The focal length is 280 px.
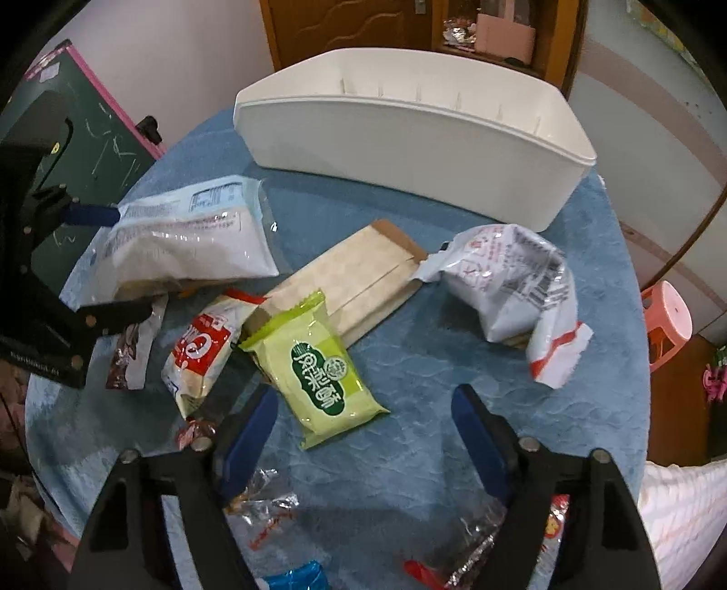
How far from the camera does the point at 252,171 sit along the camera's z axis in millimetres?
251

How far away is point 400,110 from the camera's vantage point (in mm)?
143

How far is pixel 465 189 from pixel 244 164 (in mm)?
236

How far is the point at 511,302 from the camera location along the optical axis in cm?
11.4

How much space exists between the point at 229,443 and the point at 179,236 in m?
0.13

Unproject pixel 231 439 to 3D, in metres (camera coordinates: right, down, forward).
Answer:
(-0.041, 0.039, 0.072)

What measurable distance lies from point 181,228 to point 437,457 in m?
0.20

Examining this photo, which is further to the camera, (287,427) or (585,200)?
(585,200)

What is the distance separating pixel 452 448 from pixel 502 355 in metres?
0.06

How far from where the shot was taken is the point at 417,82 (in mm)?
284

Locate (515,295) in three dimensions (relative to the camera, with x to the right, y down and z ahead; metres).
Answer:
(0.068, -0.008, 0.112)

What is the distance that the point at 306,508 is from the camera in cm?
11.7

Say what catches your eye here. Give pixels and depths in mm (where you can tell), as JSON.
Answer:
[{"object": "brown flat box", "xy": [359, 277], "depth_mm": 162}, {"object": "pink stool", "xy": [668, 318]}, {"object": "crumpled white bag", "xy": [514, 277], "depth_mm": 110}, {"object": "green snack pack", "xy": [314, 368], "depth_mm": 126}, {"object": "long white bin", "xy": [409, 150], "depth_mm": 172}, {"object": "chalkboard", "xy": [91, 132]}]

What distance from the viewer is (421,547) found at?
0.338 ft

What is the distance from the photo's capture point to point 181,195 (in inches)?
6.71

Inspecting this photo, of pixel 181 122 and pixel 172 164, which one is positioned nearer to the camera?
pixel 172 164

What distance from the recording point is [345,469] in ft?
0.41

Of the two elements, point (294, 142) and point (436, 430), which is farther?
point (294, 142)
